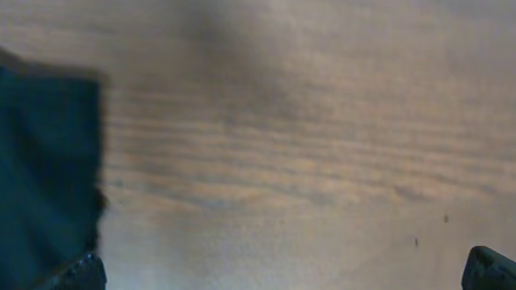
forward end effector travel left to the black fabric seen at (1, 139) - 5 inches
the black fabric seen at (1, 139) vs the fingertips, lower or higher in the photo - higher
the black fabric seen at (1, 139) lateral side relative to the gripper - left
